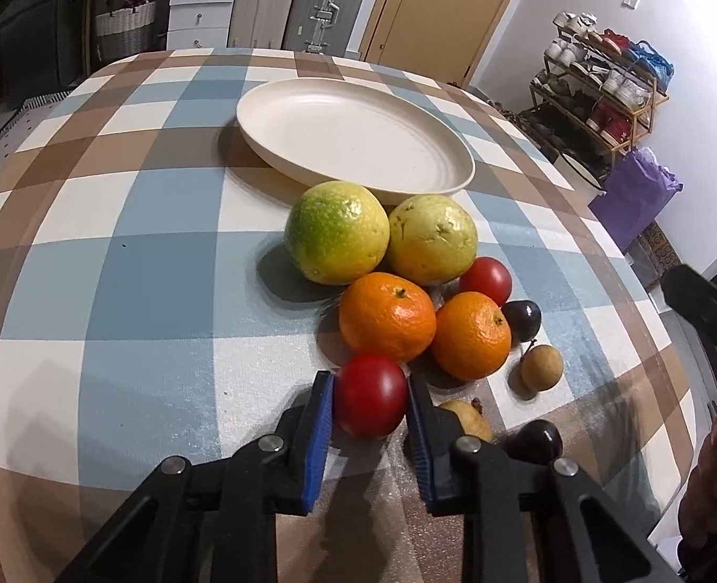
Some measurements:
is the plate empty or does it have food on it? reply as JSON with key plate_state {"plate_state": "empty"}
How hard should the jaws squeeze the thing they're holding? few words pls Lightly, so it doesn't bruise or burst.
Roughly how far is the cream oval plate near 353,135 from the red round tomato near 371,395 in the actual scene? Estimated: 23.0 centimetres.
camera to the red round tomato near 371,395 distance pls Roughly 10.7 centimetres.
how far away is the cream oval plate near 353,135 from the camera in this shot Around 26.0 centimetres.
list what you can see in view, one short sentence A cream plate, two greenish-yellow citrus-like fruits, two small oranges, red tomatoes, small dark fruits and small tan fruits sit on a checked tablecloth, with a shoe rack and a purple bag behind.
